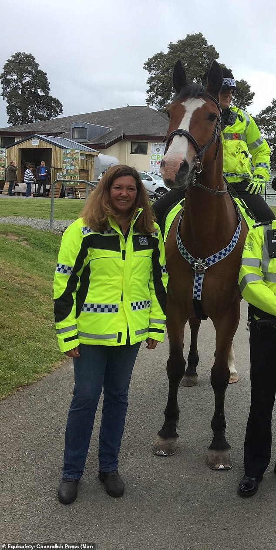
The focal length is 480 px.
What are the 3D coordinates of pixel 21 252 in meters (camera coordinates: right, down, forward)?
(-2.21, -0.43, 9.12)

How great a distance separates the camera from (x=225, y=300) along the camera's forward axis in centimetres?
358

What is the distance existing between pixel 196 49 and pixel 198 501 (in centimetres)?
5563

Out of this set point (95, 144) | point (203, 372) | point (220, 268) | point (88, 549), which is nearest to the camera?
point (88, 549)

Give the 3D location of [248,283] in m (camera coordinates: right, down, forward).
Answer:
(0.67, 0.05, 2.92)

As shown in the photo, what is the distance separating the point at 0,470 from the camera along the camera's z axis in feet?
10.5

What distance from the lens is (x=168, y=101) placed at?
185ft

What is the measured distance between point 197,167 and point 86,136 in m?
39.5

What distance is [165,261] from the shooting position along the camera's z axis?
325cm

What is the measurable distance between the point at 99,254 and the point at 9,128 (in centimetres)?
4653

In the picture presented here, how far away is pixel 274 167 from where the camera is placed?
50.8 metres

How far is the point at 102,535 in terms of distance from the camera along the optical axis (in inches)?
103

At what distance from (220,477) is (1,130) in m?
43.9

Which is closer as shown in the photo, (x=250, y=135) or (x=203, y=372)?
(x=250, y=135)

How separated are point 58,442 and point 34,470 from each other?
0.42 m

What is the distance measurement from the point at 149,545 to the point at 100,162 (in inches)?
1188

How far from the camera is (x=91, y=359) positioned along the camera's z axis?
292 cm

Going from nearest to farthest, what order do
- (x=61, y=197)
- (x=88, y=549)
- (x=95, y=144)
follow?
(x=88, y=549) → (x=61, y=197) → (x=95, y=144)

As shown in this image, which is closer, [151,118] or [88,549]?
[88,549]

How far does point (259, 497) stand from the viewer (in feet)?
10.1

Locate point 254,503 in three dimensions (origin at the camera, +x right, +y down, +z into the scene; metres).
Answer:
(0.73, 1.44, 3.02)

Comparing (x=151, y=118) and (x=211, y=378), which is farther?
(x=151, y=118)

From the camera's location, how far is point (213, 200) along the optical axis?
11.4 feet
